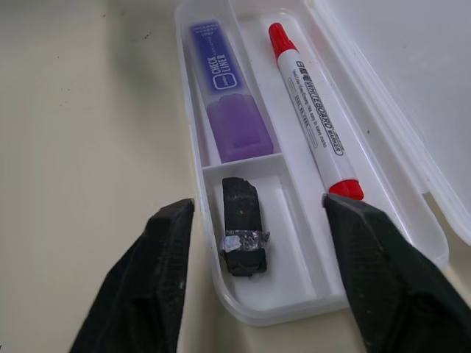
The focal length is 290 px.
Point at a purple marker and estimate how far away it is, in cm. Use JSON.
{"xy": [238, 126], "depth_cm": 14.6}
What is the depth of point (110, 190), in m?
0.14
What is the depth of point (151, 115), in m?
0.17
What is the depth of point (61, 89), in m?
0.18
